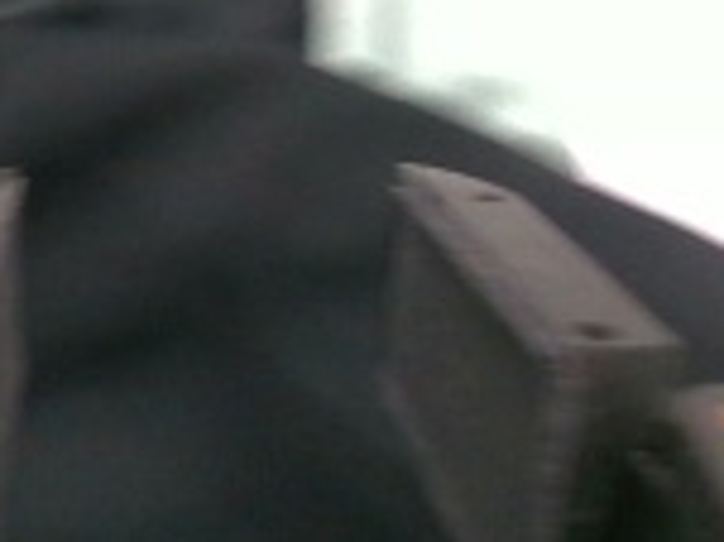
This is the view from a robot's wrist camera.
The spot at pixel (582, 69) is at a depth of 8.5 in.
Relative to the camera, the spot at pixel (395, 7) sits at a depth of 8.6 in.
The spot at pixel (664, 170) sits 8.0 in from the camera.
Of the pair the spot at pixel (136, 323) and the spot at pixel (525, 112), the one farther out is the spot at pixel (525, 112).
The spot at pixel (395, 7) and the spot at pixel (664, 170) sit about 2.4 in from each other.
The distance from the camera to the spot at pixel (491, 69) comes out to 8.4 in.
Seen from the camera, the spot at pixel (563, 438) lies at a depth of 3.0 in.
